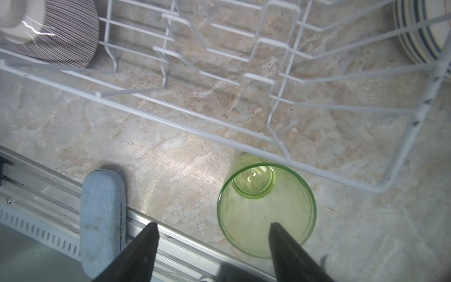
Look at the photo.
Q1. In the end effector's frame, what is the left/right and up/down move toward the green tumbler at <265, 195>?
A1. It's 75 mm right and 76 mm down.

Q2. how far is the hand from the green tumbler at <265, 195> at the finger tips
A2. Around 149 mm to the green tumbler at <265, 195>.

